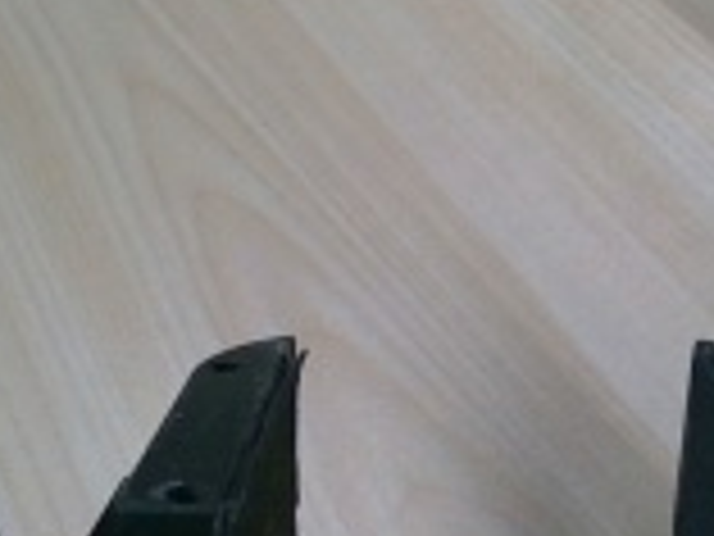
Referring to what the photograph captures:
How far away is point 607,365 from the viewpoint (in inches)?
6.20

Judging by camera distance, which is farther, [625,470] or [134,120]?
[134,120]

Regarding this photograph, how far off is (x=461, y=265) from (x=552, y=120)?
0.033 m

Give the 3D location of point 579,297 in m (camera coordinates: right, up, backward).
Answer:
(0.038, -0.005, -0.165)

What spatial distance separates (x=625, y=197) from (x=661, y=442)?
45 mm

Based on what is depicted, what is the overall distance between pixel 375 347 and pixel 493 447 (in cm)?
2.9

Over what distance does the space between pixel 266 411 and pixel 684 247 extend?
9.9cm

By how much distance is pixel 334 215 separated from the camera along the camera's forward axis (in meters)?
0.191

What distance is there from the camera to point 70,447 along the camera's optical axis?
18.8 cm

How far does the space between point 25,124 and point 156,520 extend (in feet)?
0.607

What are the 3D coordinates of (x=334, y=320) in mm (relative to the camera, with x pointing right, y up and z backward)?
(-4, -10, -180)

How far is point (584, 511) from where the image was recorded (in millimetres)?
148

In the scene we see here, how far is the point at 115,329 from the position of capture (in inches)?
7.78

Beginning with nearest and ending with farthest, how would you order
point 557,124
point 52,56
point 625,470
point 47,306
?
point 625,470 < point 557,124 < point 47,306 < point 52,56

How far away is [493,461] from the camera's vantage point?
15.7 cm

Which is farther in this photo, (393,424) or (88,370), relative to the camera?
(88,370)

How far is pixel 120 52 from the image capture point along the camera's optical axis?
23.5 cm

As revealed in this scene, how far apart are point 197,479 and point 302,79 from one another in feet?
0.483

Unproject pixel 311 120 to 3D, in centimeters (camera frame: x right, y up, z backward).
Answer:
(-0.9, 3.0, -20.4)

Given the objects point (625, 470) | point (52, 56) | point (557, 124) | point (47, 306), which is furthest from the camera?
point (52, 56)

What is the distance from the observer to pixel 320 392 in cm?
17.4

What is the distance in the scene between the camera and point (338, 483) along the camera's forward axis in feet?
0.540

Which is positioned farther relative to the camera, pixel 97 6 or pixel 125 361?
pixel 97 6
